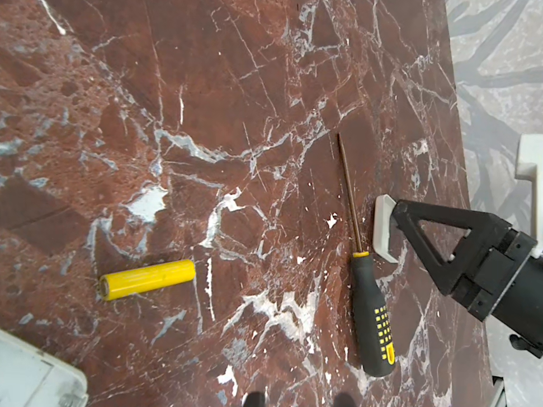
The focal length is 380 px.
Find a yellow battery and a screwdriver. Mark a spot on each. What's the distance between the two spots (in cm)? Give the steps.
Yellow battery: pixel (158, 276), depth ≈ 17.6 cm
Screwdriver: pixel (367, 299), depth ≈ 30.7 cm
Difference in the image plane ≈ 12.7 cm
Depth difference = 30.7 − 17.6 = 13.1 cm
Distance = √(difference in the image plane² + depth difference²) = √(12.7² + 13.1²) = 18.2 cm
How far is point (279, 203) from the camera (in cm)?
26.0
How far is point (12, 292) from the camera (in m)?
0.141
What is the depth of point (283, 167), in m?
0.267
